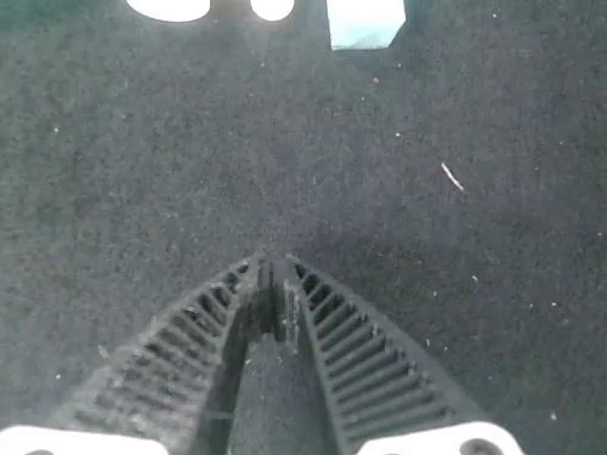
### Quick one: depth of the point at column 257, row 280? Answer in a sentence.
Looking through the camera, the point at column 257, row 280 is about 12.0 centimetres away.

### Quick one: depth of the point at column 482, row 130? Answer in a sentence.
Looking through the camera, the point at column 482, row 130 is about 14.4 centimetres away.

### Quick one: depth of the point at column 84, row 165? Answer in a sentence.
Looking through the camera, the point at column 84, row 165 is about 14.4 centimetres away.

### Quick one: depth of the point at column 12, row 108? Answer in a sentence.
Looking through the camera, the point at column 12, row 108 is about 14.4 centimetres away.

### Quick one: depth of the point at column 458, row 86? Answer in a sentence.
Looking through the camera, the point at column 458, row 86 is about 14.5 centimetres away.

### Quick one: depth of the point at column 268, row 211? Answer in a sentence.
Looking through the camera, the point at column 268, row 211 is about 14.3 centimetres away.

